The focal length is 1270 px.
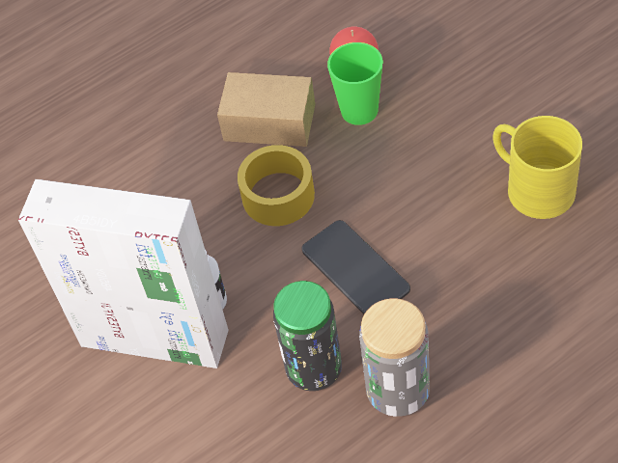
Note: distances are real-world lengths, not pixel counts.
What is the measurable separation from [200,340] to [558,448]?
16.88 inches

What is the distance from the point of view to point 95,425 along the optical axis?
1513 mm

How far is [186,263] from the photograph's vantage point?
1.359 meters

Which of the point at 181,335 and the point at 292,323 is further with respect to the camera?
the point at 181,335

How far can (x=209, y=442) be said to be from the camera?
4.880 ft

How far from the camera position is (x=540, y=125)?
159.5 centimetres

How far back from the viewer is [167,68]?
1822mm

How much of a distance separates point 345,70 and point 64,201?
50.9 cm

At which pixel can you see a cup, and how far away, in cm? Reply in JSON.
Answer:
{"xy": [356, 68], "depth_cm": 171.7}

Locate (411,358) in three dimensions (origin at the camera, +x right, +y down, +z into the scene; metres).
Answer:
(0.111, 0.137, 1.373)

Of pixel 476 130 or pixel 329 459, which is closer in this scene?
pixel 329 459

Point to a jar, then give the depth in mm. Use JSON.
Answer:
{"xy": [395, 357], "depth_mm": 1365}

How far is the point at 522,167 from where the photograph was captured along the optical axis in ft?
5.089

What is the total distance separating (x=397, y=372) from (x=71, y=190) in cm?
40.3

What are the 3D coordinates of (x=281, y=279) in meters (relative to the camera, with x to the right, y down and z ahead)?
(-0.035, 0.060, 1.604)

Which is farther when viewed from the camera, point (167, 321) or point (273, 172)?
point (273, 172)

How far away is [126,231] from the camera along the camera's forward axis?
1325 millimetres

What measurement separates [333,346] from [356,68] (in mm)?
441

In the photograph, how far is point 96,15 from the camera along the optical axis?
1.894 meters
